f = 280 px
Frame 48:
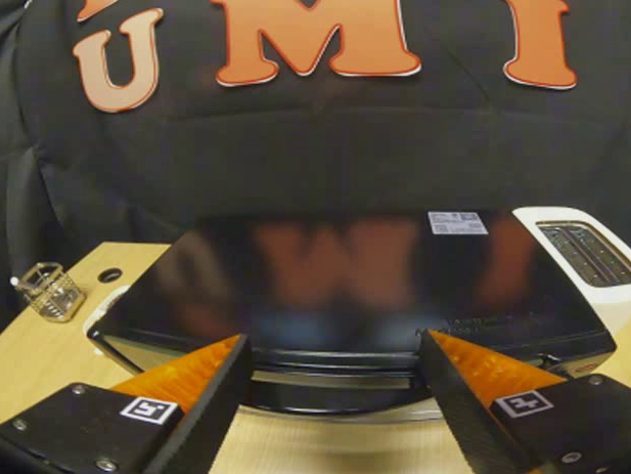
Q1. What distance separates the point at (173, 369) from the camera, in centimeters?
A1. 9.6 centimetres.

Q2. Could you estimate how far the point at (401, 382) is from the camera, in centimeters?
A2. 13.5 centimetres.

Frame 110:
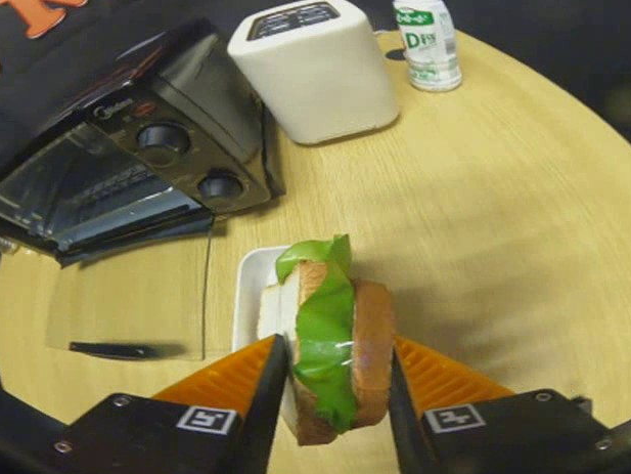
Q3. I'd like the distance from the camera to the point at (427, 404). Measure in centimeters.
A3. 7.3 centimetres.

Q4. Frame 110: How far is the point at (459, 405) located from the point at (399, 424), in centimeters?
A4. 2.6 centimetres.

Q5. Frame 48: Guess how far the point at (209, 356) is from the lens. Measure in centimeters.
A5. 11.4 centimetres.

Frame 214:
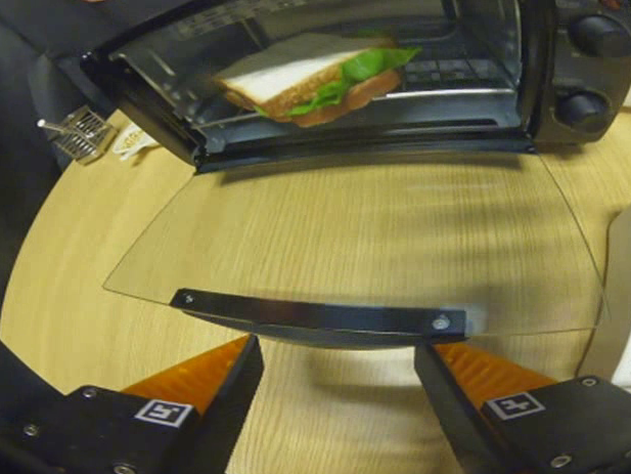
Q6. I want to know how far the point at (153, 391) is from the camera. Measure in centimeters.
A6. 7.7 centimetres.

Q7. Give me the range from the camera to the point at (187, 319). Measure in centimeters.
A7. 21.3 centimetres.

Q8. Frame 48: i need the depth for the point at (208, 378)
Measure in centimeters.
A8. 9.5 centimetres.

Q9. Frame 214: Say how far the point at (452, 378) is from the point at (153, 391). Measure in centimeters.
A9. 12.5 centimetres.

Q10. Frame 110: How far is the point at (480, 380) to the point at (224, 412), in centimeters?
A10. 10.0 centimetres.

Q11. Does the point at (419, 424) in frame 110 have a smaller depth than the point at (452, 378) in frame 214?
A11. Yes.

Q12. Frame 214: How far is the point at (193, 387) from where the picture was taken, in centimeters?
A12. 8.7 centimetres.

